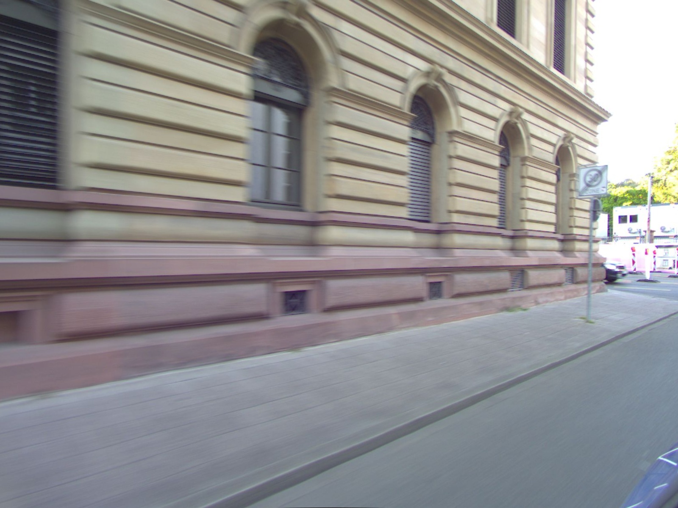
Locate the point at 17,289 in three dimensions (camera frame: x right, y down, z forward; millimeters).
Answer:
(-2909, 312, 3778)

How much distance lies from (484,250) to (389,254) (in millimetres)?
3210

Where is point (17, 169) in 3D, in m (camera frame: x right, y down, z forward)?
(-3.34, -0.85, 4.31)

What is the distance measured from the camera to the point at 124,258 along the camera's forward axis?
423 centimetres

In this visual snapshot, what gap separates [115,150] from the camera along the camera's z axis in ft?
14.2

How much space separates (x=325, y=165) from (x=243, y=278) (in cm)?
222

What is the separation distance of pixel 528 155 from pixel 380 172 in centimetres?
558

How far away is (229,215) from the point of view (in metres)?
5.20

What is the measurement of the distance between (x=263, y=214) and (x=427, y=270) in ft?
11.2

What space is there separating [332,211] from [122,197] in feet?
9.46

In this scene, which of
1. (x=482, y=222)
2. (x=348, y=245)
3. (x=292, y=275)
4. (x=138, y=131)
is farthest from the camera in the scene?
(x=482, y=222)

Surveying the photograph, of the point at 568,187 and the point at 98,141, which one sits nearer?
the point at 98,141

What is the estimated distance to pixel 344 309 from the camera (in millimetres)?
6359

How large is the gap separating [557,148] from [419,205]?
671 cm

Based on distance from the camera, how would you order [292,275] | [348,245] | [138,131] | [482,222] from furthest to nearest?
1. [482,222]
2. [348,245]
3. [292,275]
4. [138,131]

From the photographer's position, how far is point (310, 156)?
6546 millimetres

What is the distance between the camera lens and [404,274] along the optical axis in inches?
287

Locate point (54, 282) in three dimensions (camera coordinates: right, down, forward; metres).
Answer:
(-2.68, 0.26, 3.93)

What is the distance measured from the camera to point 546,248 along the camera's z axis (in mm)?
11423

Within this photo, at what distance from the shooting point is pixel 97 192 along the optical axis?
13.6 ft

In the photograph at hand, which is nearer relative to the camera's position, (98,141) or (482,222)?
(98,141)

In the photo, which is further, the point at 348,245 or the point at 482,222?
the point at 482,222

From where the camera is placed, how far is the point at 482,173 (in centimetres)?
926
